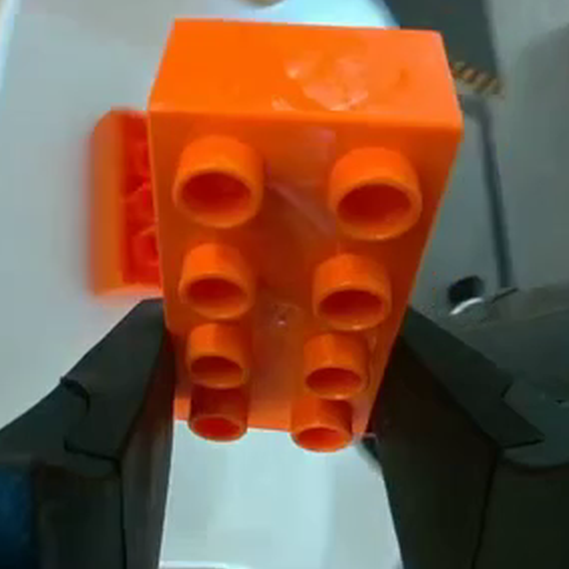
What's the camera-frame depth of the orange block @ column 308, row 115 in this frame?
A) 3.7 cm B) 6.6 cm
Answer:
B)
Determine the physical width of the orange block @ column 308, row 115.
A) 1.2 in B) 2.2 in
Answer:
A)
